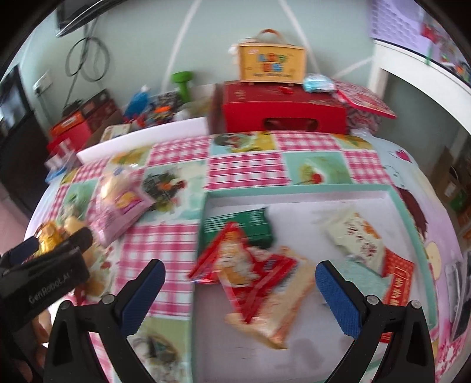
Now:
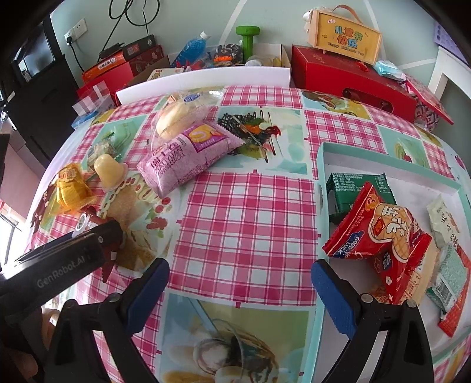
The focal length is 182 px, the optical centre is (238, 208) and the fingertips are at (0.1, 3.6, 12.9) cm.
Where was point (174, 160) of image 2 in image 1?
[109, 222]
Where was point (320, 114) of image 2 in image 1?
[223, 158]
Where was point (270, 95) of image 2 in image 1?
[185, 149]
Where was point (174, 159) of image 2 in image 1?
[109, 222]
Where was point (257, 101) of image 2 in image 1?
[174, 158]
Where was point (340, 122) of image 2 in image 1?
[241, 161]
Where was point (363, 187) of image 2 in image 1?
[225, 228]
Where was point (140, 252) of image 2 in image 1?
[98, 284]
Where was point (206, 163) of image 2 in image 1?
[131, 220]
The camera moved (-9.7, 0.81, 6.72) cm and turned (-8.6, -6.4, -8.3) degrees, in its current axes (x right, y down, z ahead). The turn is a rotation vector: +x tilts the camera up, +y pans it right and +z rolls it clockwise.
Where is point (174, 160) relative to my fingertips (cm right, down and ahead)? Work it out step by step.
In image 1: (109, 222)
Lens distortion: too large to triangulate
Estimated depth: about 15.9 cm
Right of the camera: about -6.0 cm
Down from the camera: about -4.5 cm
From the fingertips = (right, down, depth) - fingertips = (-6.0, -4.5, 15.9) - (0.1, 3.6, 12.9) = (-6.1, -8.1, 3.0) cm
Between the fingers? no
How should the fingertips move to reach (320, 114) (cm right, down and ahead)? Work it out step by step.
In image 1: (223, 158)
Lens distortion: too large to triangulate
Estimated depth: about 22.0 cm
Right of the camera: about 12.0 cm
Down from the camera: about -13.7 cm
From the fingertips = (right, down, depth) - fingertips = (12.0, -13.7, 22.0) - (0.1, 3.6, 12.9) = (11.9, -17.3, 9.1) cm
Between the fingers? no
